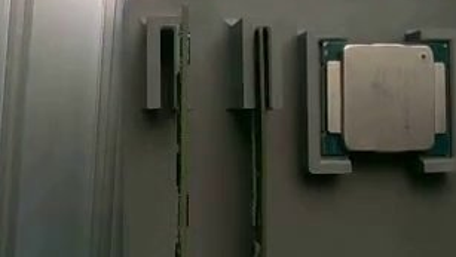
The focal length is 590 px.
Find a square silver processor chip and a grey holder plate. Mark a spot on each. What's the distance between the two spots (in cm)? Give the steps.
Square silver processor chip: pixel (386, 76), depth ≈ 23.2 cm
Grey holder plate: pixel (380, 247), depth ≈ 24.3 cm
Offset in the image plane ≈ 7.1 cm
Depth offset = 24.3 - 23.2 = 1.1 cm
Straight-line distance = √(offset in the image plane² + depth offset²) = √(7.1² + 1.1²) = 7.2 cm
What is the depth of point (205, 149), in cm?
24.1
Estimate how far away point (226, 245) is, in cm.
23.9
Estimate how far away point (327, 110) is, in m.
0.233
